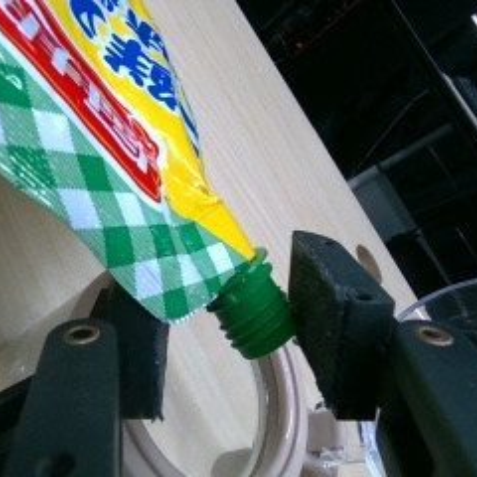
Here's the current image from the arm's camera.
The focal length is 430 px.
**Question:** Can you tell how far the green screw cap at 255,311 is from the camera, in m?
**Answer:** 0.095

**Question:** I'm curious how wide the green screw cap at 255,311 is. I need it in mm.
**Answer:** 17

